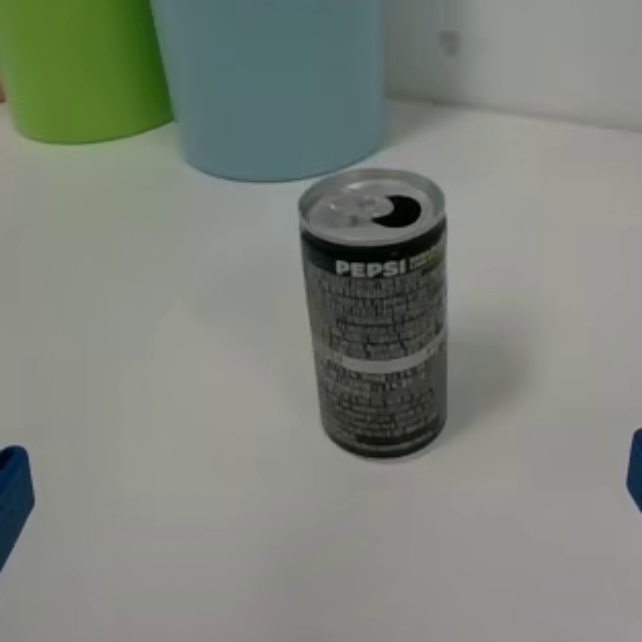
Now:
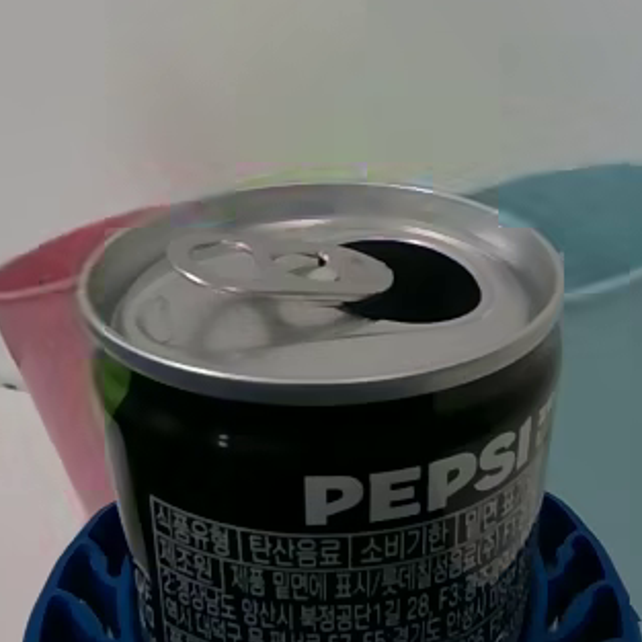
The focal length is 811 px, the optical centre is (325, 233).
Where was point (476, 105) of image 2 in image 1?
out of view
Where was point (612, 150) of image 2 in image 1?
out of view
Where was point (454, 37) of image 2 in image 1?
out of view
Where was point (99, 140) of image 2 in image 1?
out of view
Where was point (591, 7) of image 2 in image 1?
out of view
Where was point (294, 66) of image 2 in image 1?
out of view
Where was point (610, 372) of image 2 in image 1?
out of view
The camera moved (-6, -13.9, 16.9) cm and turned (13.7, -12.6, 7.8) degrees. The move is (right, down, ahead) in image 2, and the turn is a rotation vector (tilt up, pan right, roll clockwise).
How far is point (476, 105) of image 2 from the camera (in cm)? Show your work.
Match in image 1: out of view, so can't triangulate
Estimated depth ≈ 45.7 cm
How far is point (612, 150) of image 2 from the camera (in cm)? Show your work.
Match in image 1: out of view, so can't triangulate
Estimated depth ≈ 42.1 cm
